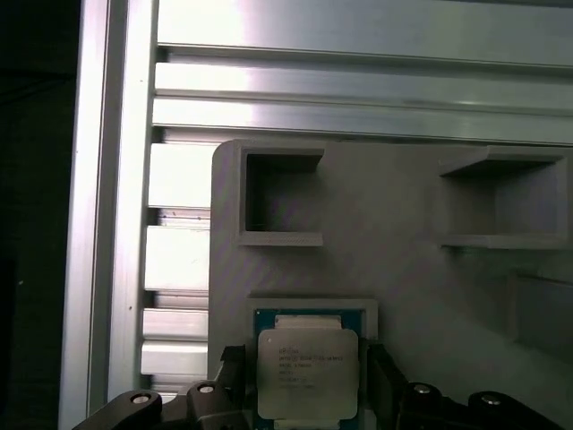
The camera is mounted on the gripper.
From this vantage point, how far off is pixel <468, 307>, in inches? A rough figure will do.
Around 7 in

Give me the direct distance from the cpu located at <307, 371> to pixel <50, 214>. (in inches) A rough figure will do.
Around 43 in

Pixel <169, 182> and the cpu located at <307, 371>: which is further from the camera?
Pixel <169, 182>

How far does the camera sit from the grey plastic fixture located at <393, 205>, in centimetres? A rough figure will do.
Around 17 cm

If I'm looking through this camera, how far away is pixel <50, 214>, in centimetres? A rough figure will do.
Around 99 cm

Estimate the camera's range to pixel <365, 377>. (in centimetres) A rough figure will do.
Around 15 cm

